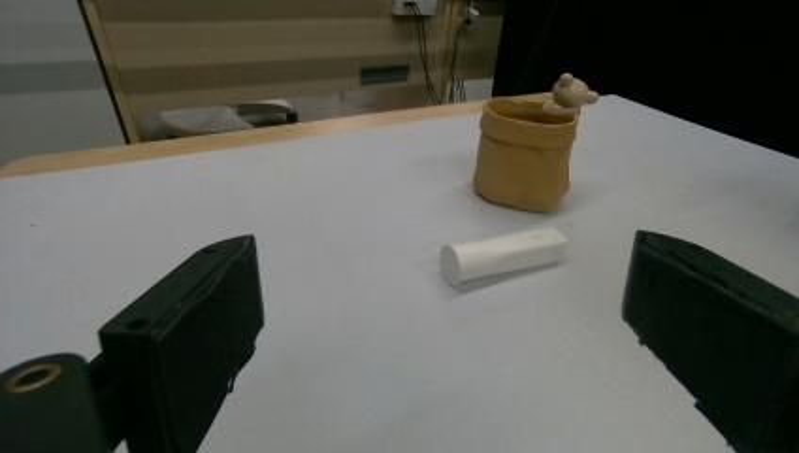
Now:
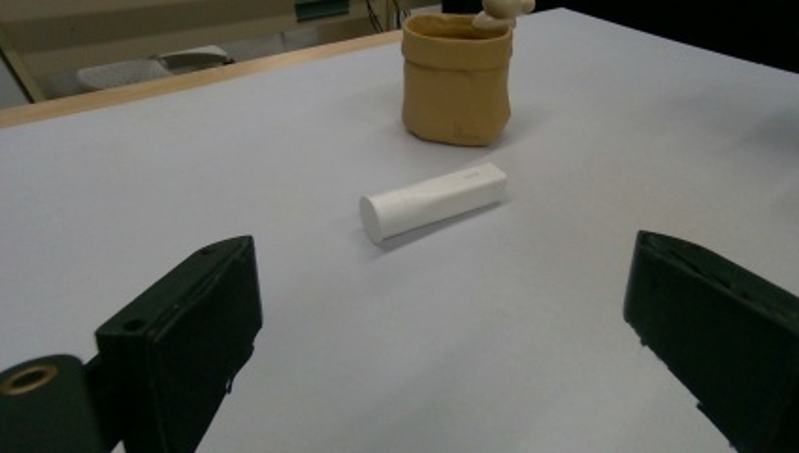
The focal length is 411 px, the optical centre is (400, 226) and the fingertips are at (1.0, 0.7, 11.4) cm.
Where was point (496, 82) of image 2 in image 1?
[560, 159]
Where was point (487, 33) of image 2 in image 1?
[555, 118]
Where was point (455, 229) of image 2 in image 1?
[520, 281]
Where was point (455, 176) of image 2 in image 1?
[523, 235]
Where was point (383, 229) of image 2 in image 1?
[462, 273]
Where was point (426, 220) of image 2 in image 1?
[497, 270]
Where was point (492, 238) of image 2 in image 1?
[553, 292]
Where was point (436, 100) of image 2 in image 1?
[506, 170]
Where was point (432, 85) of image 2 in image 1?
[504, 157]
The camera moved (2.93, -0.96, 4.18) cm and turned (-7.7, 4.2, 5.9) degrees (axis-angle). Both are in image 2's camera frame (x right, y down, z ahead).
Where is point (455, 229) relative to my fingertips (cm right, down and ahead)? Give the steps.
Same point in image 1: (520, 281)
Lens distortion: small
Without the rotation = (520, 281) rotated by (7.7, -4.2, -5.9) degrees = (489, 214)
Parallax in x = 489 - 455 = 34 px
Pixels from centre = 489 - 400 = 89 px
Depth = (focal length * move right - pixels from centre * move ahead) / parallax = (411 * 2.93 - 89 * 4.18) / 34 = (1204.23 - 372.02) / 34 = 832.21 / 34 = 24.5 cm
Right of the camera = (x - centre x) * depth / focal length = (455 - 400) * 24.5 / 411 = 3.3 cm
Down from the camera = (y - centre y) * depth / focal length = (229 - 226) * 24.5 / 411 = 0.2 cm
From the fingertips = (right, down, depth) - fingertips = (3.3, 0.2, 24.5) - (1.0, 0.7, 11.4) = (2.3, -0.5, 13.1) cm
Would the fingertips close on that exact spot? no
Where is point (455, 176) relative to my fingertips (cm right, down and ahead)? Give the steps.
Same point in image 1: (523, 235)
Lens distortion: small
Without the rotation = (523, 235) rotated by (7.7, -4.2, -5.9) degrees = (489, 169)
Parallax in x = 489 - 455 = 34 px
Pixels from centre = 489 - 400 = 89 px
Depth = (focal length * move right - pixels from centre * move ahead) / parallax = (411 * 2.93 - 89 * 4.18) / 34 = (1204.23 - 372.02) / 34 = 832.21 / 34 = 24.5 cm
Right of the camera = (x - centre x) * depth / focal length = (455 - 400) * 24.5 / 411 = 3.3 cm
Down from the camera = (y - centre y) * depth / focal length = (176 - 226) * 24.5 / 411 = -3.0 cm
From the fingertips = (right, down, depth) - fingertips = (3.3, -3.0, 24.5) - (1.0, 0.7, 11.4) = (2.3, -3.7, 13.1) cm
Would the fingertips close on that exact spot? no
